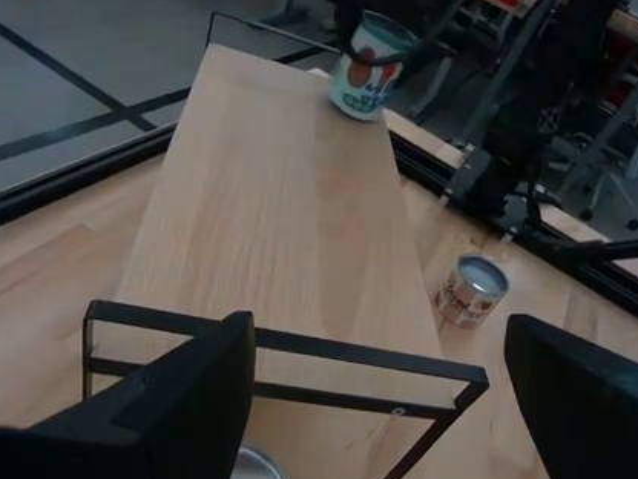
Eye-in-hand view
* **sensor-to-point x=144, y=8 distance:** 303.1 cm
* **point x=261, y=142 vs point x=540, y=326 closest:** point x=540, y=326
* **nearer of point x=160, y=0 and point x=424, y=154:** point x=424, y=154
